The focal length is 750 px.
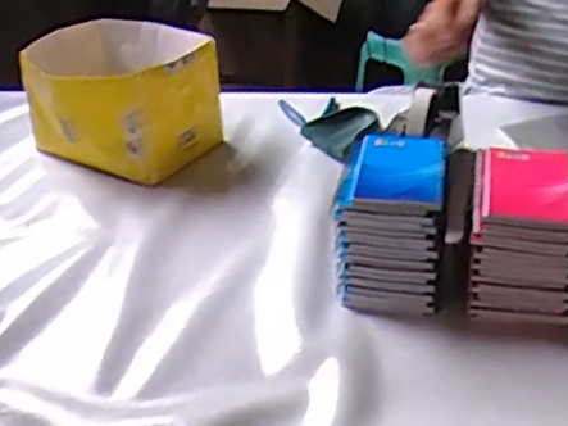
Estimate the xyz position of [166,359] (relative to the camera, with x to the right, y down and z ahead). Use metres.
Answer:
(-0.105, 0.130, 0.670)

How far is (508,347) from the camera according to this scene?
2.240 feet

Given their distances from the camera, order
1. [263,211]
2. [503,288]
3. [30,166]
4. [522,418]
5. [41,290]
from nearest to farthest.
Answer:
[522,418] → [503,288] → [41,290] → [263,211] → [30,166]

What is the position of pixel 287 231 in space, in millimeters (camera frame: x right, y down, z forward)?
(4, 20, 830)

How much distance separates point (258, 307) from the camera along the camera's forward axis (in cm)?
71.3

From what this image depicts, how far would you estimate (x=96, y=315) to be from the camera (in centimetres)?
71.1

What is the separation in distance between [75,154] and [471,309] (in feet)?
1.70

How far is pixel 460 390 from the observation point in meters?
0.63

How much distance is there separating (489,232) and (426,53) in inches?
11.27

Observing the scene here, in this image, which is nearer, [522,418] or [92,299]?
[522,418]

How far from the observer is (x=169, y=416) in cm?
61.1

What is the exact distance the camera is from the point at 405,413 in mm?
601

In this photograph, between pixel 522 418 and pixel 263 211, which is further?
pixel 263 211

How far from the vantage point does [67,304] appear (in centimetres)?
71.4

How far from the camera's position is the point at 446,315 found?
71.7 centimetres

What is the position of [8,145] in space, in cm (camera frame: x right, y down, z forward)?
(-37.2, -9.1, 101.5)

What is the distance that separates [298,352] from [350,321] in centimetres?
6.5

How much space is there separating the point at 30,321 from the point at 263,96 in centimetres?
52.9

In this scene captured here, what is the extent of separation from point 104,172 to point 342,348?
42.5 centimetres

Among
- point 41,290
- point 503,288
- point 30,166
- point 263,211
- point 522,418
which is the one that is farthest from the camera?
point 30,166

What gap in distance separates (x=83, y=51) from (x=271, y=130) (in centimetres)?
27.2

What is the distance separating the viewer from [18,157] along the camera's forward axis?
98.8 cm
